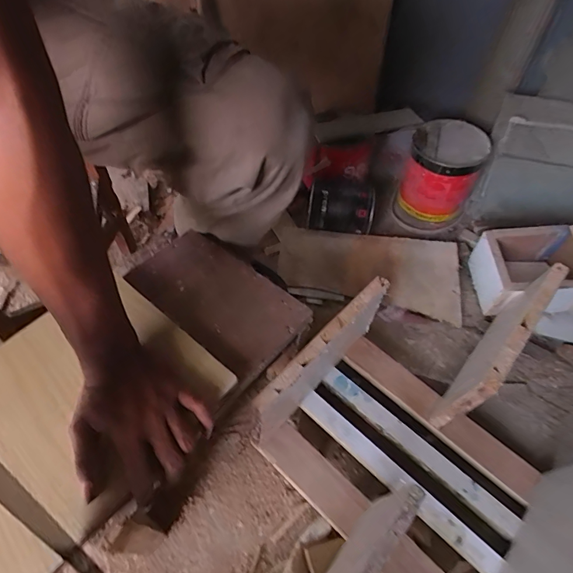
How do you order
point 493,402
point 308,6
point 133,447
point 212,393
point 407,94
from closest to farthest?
point 133,447, point 212,393, point 493,402, point 308,6, point 407,94

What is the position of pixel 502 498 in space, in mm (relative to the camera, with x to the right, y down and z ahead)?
(291, 286, 554)

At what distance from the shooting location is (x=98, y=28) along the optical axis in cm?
31.3

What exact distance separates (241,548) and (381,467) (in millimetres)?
212

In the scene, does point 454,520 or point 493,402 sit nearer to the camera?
point 454,520

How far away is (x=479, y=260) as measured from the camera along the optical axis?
0.742 m

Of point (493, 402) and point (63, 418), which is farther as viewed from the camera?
point (493, 402)

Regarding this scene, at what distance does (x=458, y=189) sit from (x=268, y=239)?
41.4 centimetres

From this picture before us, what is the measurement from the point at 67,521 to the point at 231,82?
38.4cm

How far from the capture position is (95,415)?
353 mm

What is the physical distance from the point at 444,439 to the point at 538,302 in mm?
236

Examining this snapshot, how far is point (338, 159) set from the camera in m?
0.831

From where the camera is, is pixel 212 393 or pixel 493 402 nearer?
pixel 212 393

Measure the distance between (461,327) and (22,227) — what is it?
2.265 ft

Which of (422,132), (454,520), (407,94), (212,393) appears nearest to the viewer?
(212,393)

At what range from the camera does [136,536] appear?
17.03 inches

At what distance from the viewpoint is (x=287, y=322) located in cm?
48.2

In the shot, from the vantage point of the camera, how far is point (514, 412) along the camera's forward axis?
65.1 centimetres

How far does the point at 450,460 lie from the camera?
1.880 feet

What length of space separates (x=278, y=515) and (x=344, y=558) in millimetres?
193

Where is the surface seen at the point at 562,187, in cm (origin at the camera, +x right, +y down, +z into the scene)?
(60.9, -22.1, 89.6)

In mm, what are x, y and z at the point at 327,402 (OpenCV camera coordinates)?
(60, 171, 596)

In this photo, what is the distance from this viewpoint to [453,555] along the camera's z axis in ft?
1.709
